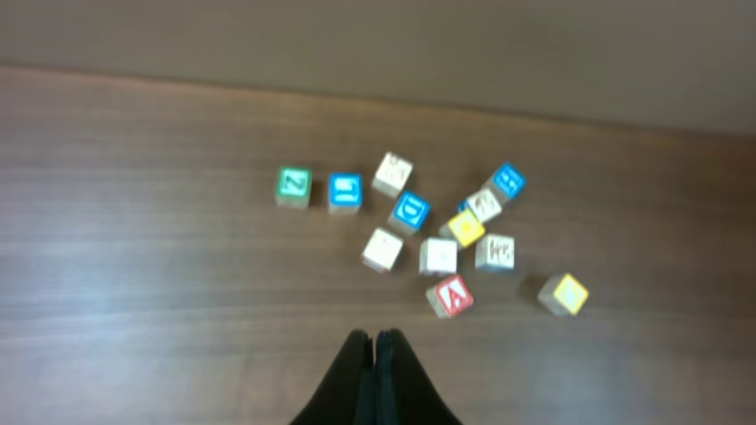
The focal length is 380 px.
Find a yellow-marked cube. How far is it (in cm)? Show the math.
Pixel: (463, 229)
Edges: (452, 218), (472, 243)
Span in the image = √((472 − 452)² + (243 − 218)²) = 32 px
Real span ≈ 3.2 cm
Depth = focal length × real span / span in the image = 380 × 3.2 / 32 = 38.0 cm
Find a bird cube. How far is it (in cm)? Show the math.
Pixel: (450, 296)
Edges: (432, 307), (467, 288)
Span in the image = √((467 − 432)² + (307 − 288)²) = 40 px
Real span ≈ 4.0 cm
Depth = focal length × real span / span in the image = 380 × 4.0 / 40 = 38.0 cm
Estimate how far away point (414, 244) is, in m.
0.41
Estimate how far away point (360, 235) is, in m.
0.40
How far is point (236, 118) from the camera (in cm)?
41.9
